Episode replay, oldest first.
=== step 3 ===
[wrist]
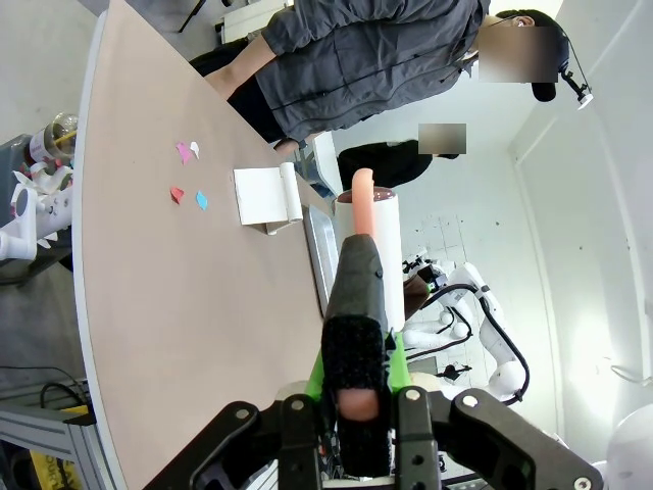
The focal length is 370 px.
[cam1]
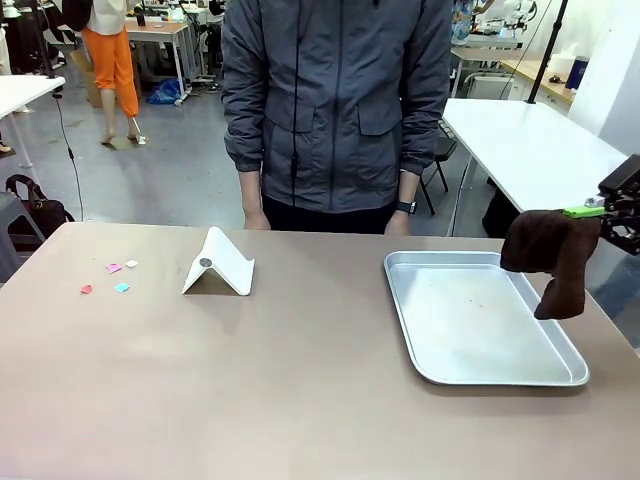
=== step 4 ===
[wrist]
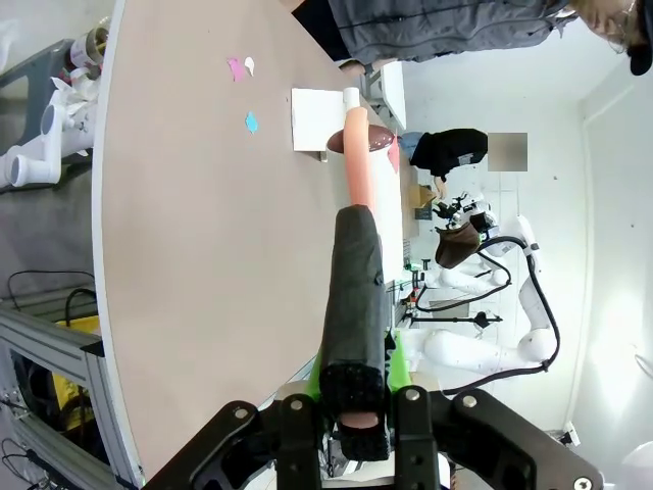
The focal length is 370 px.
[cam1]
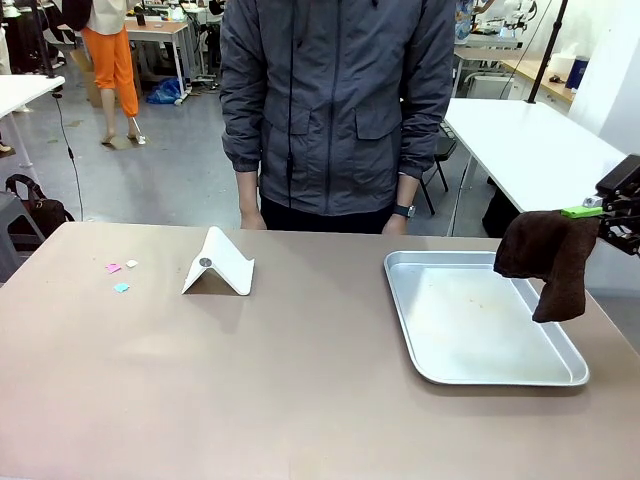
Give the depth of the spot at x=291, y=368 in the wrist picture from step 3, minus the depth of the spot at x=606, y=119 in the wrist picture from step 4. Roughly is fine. -197cm
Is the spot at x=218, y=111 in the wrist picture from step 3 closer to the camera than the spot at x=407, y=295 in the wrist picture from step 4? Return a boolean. true
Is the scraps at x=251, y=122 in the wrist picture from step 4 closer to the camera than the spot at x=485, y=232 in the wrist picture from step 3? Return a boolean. true
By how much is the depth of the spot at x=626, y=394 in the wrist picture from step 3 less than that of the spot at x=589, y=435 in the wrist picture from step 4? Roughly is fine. 76cm
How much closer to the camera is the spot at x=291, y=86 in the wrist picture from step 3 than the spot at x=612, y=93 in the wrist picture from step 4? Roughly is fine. 166cm
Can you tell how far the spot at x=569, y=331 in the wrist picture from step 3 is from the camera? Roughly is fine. 315cm
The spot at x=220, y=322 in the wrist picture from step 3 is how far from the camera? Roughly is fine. 47cm
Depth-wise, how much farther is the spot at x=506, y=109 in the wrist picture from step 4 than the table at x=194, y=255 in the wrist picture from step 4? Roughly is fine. 327cm
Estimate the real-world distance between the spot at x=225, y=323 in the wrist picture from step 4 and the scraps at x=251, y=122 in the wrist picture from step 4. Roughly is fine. 25cm
